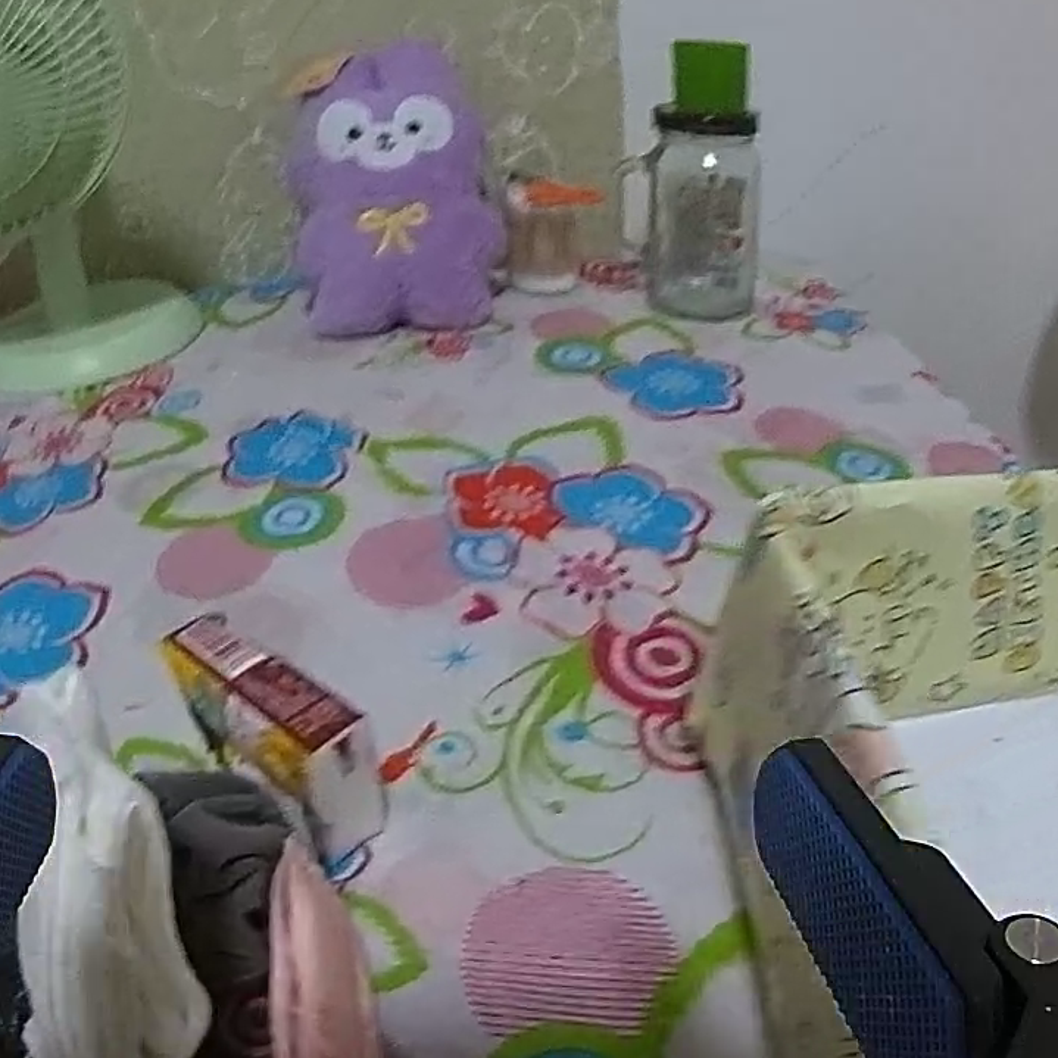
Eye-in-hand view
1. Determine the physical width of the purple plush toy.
12.4 centimeters
